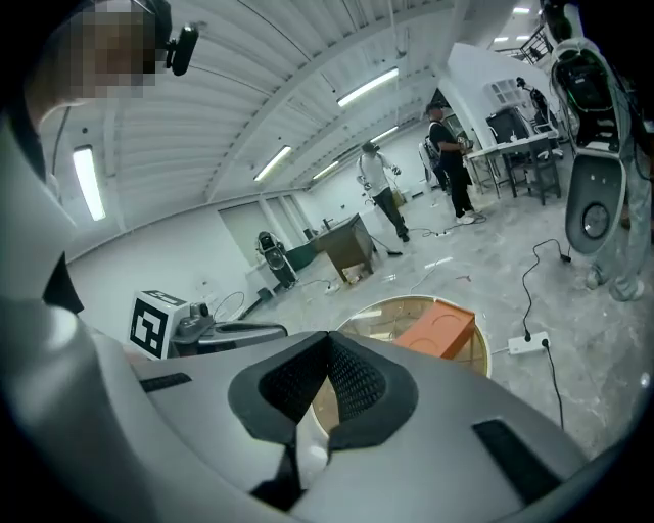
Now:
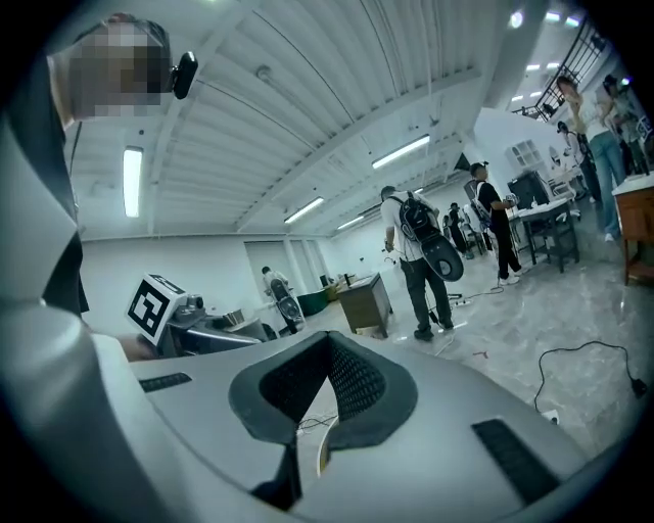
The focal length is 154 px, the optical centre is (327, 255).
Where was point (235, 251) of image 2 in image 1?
[211, 223]
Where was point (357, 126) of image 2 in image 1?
[314, 64]
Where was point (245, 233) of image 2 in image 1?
[217, 201]
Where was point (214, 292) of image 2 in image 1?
[199, 268]
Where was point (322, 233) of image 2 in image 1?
[298, 186]
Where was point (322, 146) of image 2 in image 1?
[278, 90]
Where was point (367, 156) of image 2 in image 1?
[331, 95]
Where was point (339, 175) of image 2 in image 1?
[304, 119]
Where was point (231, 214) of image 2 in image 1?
[197, 184]
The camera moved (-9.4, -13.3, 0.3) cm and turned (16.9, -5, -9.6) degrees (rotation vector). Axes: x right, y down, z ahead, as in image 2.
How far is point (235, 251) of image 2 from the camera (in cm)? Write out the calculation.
Match in image 1: (211, 223)
Lens distortion: too large to triangulate
Depth ≈ 366.8 cm
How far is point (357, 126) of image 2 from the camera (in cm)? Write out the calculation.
Match in image 1: (314, 64)
Lens distortion: too large to triangulate
Depth ≈ 185.9 cm
